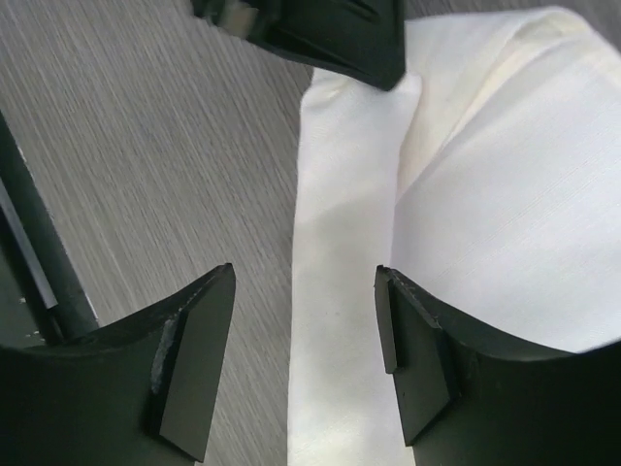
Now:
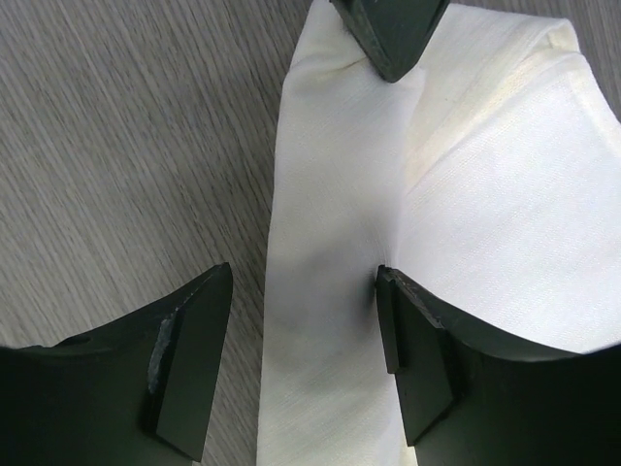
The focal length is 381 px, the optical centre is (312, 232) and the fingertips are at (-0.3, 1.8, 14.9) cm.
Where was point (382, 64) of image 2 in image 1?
[367, 79]
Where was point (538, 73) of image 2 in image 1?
[529, 61]
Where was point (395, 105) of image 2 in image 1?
[394, 110]
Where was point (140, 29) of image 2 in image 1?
[204, 84]
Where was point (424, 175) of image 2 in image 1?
[424, 170]
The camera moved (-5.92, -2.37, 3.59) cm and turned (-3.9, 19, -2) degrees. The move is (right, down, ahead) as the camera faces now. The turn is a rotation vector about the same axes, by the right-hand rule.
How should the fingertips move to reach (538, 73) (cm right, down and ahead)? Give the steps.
Same point in image 1: (529, 61)
Lens distortion: small
Without the rotation = (529, 61) rotated by (3.9, -19, 2) degrees = (393, 57)
Shift in x = 393 - 538 = -145 px
Pixels from centre = 393 - 312 = 81 px
Depth = (focal length * move right - pixels from centre * move ahead) / shift = (381 * (-5.92) - 81 * 3.59) / (-145) = (-2255.52 - 290.79) / (-145) = -2546.31 / (-145) = 17.6 cm
Right of the camera ~ 10.6 cm
Down from the camera ~ -7.5 cm
From the fingertips = (right, down, depth) - fingertips = (10.6, -7.5, 17.6) - (-0.3, 1.8, 14.9) = (10.9, -9.3, 2.7) cm
If I closed now, would that point be between the fingertips? no
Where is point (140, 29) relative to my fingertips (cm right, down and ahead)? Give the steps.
Same point in image 1: (204, 84)
Lens distortion: small
Without the rotation = (204, 84) rotated by (3.9, -19, 2) degrees = (47, 17)
Shift in x = 47 - 140 = -93 px
Pixels from centre = 47 - 312 = -265 px
Depth = (focal length * move right - pixels from centre * move ahead) / shift = (381 * (-5.92) - (-265) * 3.59) / (-93) = (-2255.52 - (-951.35)) / (-93) = -1304.17 / (-93) = 14.0 cm
Right of the camera = (x - centre x) * depth / focal length = (140 - 312) * 14.0 / 381 = -6.3 cm
Down from the camera = (y - centre y) * depth / focal length = (29 - 232) * 14.0 / 381 = -7.5 cm
From the fingertips = (right, down, depth) - fingertips = (-6.3, -7.5, 14.0) - (-0.3, 1.8, 14.9) = (-6.0, -9.3, -0.9) cm
If I closed now, would that point be between the fingertips? no
